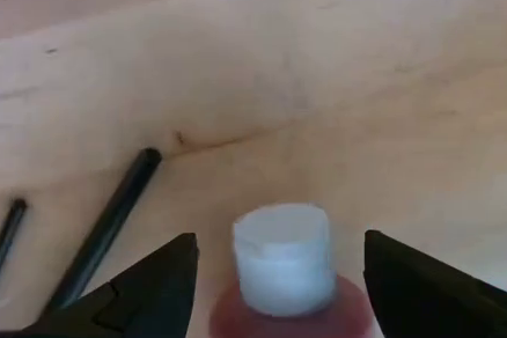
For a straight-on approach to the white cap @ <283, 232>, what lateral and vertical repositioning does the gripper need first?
0.2 cm to the left and 0.8 cm up, then it's aligned.
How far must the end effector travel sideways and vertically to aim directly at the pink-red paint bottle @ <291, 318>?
Needs 0.0 cm to the right and 1.5 cm down to point at the pink-red paint bottle @ <291, 318>.
